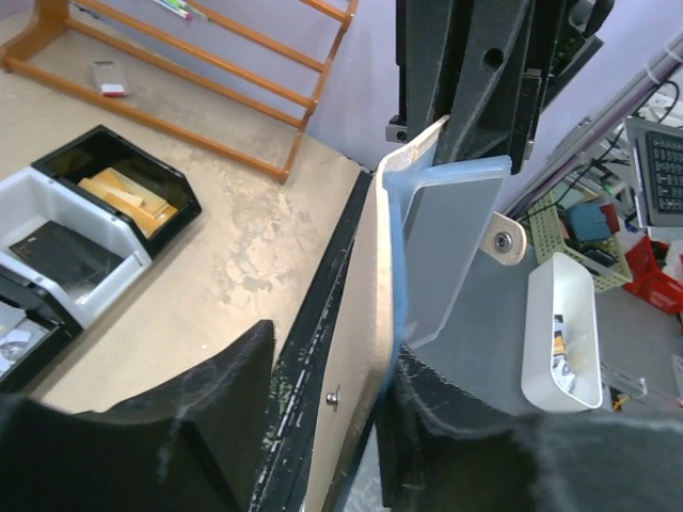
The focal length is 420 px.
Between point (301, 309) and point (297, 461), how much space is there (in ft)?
0.723

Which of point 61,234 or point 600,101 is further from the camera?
point 600,101

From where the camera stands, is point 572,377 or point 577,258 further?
point 577,258

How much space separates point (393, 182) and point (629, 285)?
3.346 m

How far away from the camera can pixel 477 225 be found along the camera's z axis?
167 millimetres

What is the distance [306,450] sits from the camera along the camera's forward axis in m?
0.533

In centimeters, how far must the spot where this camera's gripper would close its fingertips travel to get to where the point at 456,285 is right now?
7.2

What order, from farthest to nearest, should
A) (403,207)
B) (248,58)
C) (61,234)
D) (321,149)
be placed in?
(321,149) > (248,58) > (61,234) > (403,207)

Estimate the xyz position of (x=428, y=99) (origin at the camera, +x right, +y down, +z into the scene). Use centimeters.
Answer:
(3.4, -6.7, 17.3)

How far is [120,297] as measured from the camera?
54.7 cm

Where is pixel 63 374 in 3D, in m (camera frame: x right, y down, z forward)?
(-0.326, 0.132, 0.471)

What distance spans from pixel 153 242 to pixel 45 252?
128mm

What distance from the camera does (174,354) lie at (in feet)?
1.756

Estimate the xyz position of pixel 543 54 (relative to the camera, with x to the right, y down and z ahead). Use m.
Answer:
(0.091, -0.095, 0.190)

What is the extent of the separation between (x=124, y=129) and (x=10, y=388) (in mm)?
458

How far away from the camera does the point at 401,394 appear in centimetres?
8.3

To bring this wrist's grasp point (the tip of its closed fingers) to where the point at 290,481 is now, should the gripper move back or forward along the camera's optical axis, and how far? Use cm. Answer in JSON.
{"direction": "forward", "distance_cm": 35.7}

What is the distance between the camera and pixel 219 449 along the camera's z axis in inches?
2.95

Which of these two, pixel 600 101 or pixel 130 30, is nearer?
pixel 600 101

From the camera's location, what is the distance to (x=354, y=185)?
88.0 centimetres

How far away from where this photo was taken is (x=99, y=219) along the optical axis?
522 millimetres

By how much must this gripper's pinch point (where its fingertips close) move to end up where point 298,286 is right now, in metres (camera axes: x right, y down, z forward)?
(-0.071, 0.018, 0.527)

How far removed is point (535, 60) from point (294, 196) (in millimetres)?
622

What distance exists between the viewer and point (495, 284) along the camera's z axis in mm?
874

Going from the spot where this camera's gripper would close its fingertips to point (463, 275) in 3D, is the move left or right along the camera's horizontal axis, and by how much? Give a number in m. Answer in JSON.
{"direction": "right", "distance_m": 0.061}

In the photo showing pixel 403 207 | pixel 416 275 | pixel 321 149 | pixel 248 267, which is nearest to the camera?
pixel 403 207

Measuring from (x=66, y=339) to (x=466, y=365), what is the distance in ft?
1.936
